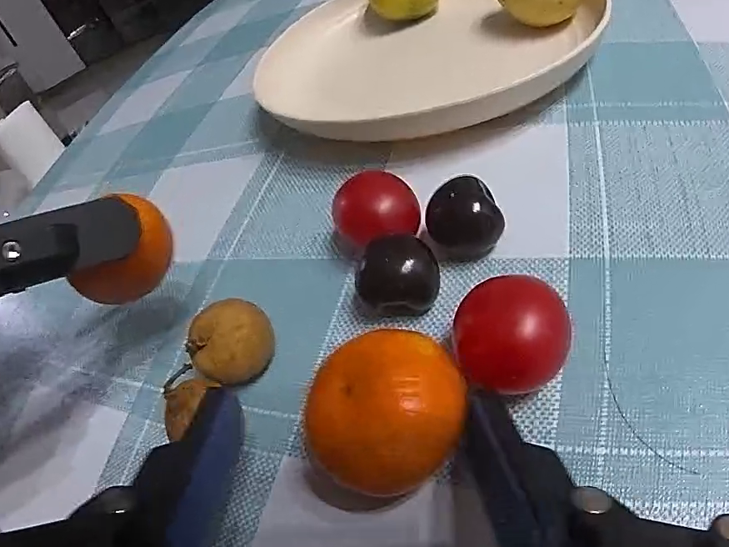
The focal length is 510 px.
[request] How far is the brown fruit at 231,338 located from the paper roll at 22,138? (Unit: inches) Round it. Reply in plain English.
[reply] The paper roll at 22,138 lies at a distance from the brown fruit at 231,338 of about 22 in.
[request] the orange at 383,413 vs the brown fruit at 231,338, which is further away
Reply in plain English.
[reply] Of the orange at 383,413 and the brown fruit at 231,338, the camera is farther from the brown fruit.
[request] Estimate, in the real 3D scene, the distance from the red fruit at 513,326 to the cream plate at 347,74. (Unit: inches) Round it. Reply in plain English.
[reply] Measured in 3D, the distance from the red fruit at 513,326 to the cream plate at 347,74 is 8 in.
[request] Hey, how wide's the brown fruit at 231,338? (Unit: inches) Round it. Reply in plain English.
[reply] The brown fruit at 231,338 has a width of 1 in.
